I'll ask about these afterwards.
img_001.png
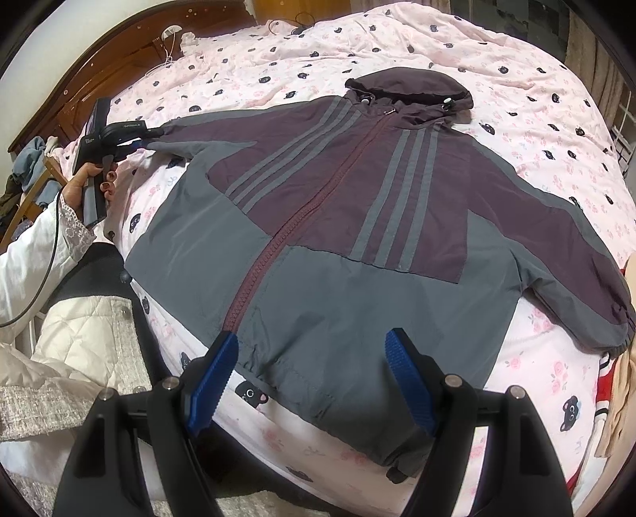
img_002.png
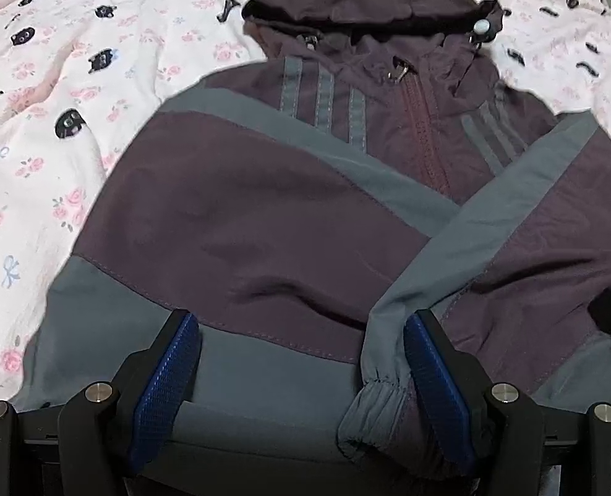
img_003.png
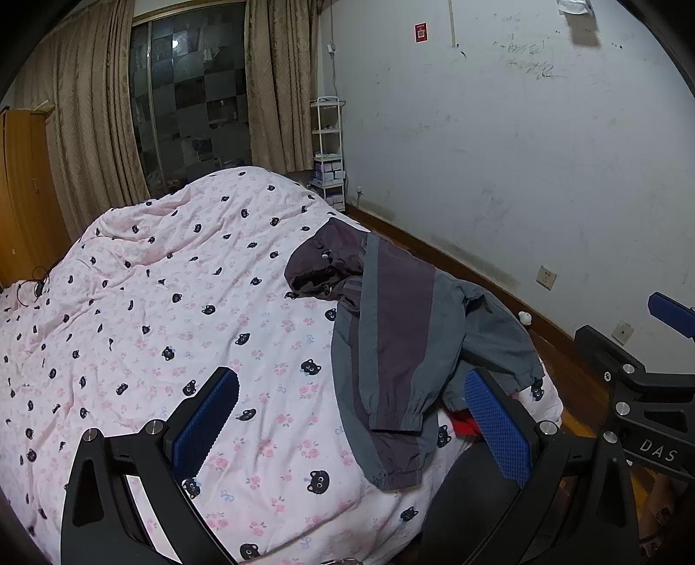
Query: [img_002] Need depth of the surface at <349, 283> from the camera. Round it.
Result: From the lens, the surface at <349, 283> is about 5 inches away.
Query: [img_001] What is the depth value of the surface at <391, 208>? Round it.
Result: Relative to the camera, the surface at <391, 208> sits at a depth of 8 inches.
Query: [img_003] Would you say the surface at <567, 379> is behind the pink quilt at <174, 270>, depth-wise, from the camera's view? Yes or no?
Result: yes
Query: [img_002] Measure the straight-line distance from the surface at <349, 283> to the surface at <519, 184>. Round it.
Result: The Euclidean distance from the surface at <349, 283> to the surface at <519, 184> measures 4 inches.
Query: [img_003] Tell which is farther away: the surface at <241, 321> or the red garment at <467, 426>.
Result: Of the surface at <241, 321> and the red garment at <467, 426>, the one sitting further away is the surface at <241, 321>.
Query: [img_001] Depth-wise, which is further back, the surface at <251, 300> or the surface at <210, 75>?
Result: Between the surface at <251, 300> and the surface at <210, 75>, the object deeper in the scene is the surface at <210, 75>.
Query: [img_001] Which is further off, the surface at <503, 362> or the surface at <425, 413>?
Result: Between the surface at <503, 362> and the surface at <425, 413>, the object deeper in the scene is the surface at <503, 362>.
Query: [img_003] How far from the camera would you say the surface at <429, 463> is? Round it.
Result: The range from the camera to the surface at <429, 463> is 12 inches.
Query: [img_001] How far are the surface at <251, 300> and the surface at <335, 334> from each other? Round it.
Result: Measured in 3D, the distance from the surface at <251, 300> to the surface at <335, 334> is 3 inches.
